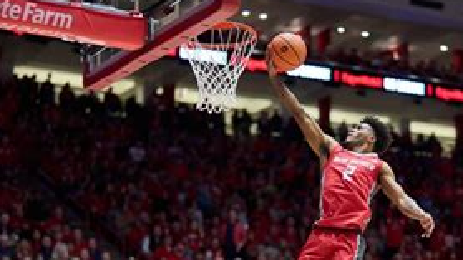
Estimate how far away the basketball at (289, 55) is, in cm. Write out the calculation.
Edges: (286, 32), (286, 72)
Actual size ≈ 28.4 cm
Size in pixels = 72 - 32 = 40 px
Focal length ≈ 1160 px
Depth = focal length × actual size / size in pixels = 1160 × 28.4 / 40 = 823.6 cm
